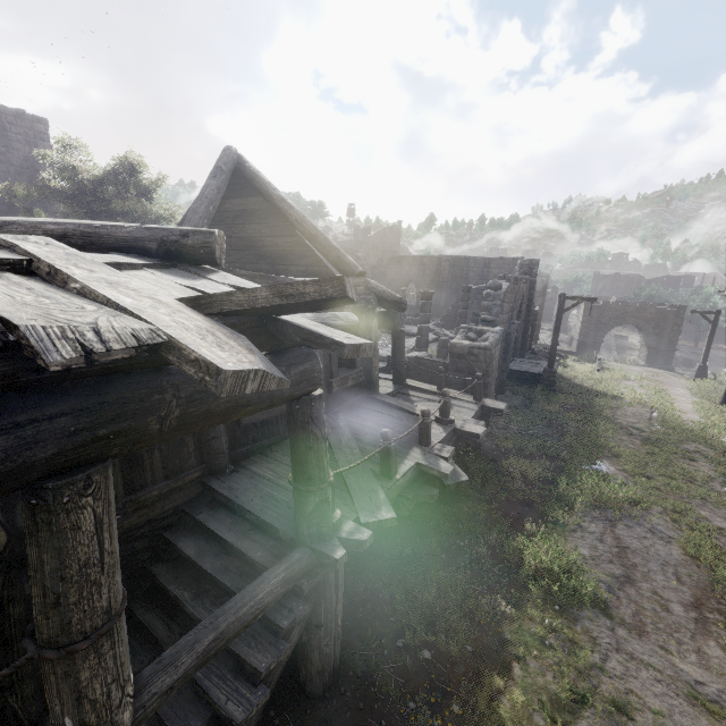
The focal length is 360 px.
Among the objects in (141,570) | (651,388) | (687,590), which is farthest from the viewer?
(651,388)

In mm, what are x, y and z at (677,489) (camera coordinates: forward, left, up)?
(9188, -7967, -3201)

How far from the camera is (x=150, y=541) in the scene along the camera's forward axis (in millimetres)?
4797

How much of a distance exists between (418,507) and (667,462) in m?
8.07

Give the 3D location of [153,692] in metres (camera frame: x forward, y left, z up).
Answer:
(2.68, 1.54, -2.43)

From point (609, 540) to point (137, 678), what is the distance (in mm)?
8231

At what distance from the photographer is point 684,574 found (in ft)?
21.7

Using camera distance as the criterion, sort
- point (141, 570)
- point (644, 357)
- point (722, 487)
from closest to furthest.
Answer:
point (141, 570) → point (722, 487) → point (644, 357)

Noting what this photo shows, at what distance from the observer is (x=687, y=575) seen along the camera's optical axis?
260 inches

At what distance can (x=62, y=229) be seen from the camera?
4176mm

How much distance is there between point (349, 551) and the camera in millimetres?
6750

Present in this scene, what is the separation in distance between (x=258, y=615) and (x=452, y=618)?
3323mm

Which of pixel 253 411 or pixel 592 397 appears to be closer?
pixel 253 411

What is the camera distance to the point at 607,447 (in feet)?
37.7

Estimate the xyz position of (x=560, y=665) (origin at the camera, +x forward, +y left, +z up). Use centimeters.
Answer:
(498, -272, -415)

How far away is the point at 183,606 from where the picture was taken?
4.21m

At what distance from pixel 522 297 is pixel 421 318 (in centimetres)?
749

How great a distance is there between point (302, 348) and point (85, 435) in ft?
6.94

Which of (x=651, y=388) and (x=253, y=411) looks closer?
(x=253, y=411)

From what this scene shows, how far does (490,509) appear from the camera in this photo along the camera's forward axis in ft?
27.8

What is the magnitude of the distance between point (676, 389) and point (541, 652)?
20.2 m

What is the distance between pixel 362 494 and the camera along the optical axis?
17.0 ft

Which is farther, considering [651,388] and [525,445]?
[651,388]
